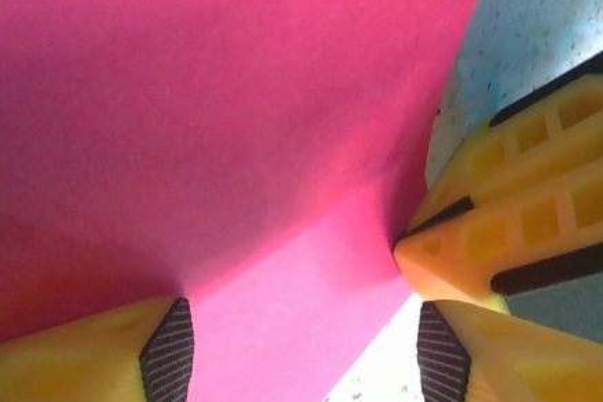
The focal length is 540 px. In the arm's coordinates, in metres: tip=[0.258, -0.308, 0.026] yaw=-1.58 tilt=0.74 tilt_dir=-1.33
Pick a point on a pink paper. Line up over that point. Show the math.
Pink paper: at (161, 22)
Spot straight below the gripper: (253, 285)
Offset right in the image ≈ -0.016 m
Offset up in the image ≈ 0.052 m
Image right, in the arm's axes = (cos(yaw), sin(yaw)) = (cos(-1.58), sin(-1.58)) = (-0.009, -1.000)
Image up, in the arm's axes = (-sin(yaw), cos(yaw)) = (1.000, -0.009)
Move = offset right × image right + offset up × image up = -0.016 × (-0.009, -1.000) + 0.052 × (1.000, -0.009) = (0.052, 0.016) m
New position = tip + move = (0.258, -0.308) + (0.052, 0.016) = (0.310, -0.292) m
Distance to move = √(0.052² + 0.016²) = 0.054 m
Already lined up (within 0.02 m)? 0.054 ≥ 0.02, so no
